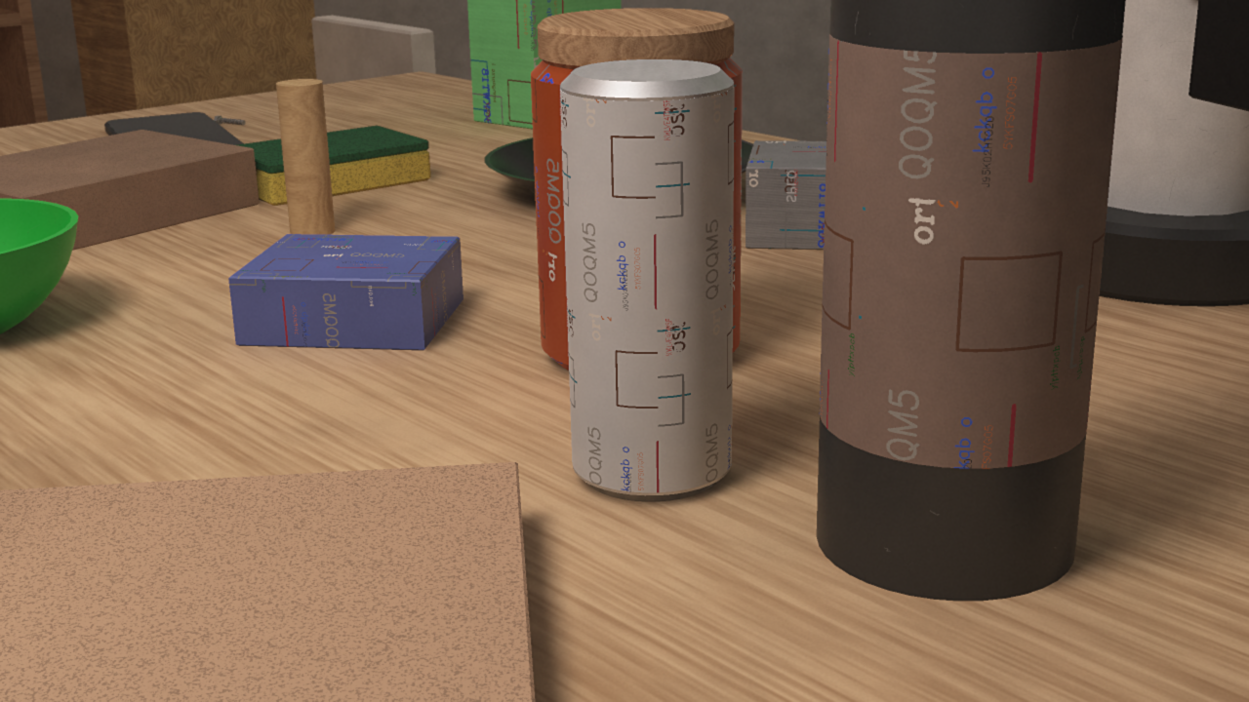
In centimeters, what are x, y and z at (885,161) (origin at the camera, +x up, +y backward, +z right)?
(4.9, -38.1, 6.7)

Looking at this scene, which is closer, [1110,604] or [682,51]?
[1110,604]

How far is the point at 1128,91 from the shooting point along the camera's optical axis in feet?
2.187

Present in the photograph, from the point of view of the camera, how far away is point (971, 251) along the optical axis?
37.8cm

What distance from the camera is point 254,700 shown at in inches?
13.02

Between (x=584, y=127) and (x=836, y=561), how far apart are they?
0.147m

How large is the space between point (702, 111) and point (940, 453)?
12.2 centimetres

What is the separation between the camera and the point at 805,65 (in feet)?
10.395

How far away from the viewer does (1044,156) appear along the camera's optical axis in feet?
1.217

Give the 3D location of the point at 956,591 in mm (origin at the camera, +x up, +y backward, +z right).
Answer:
(-66, -409, 92)

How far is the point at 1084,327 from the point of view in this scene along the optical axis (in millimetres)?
398

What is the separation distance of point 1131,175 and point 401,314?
335 millimetres

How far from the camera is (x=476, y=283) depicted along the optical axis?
71.1cm

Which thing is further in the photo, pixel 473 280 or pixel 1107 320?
pixel 473 280

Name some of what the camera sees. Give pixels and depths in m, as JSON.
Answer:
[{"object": "cylinder", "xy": [305, 156], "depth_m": 0.783}]

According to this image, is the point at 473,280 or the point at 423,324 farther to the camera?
the point at 473,280

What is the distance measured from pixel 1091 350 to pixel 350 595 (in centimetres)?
20.9

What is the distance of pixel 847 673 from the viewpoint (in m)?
0.376
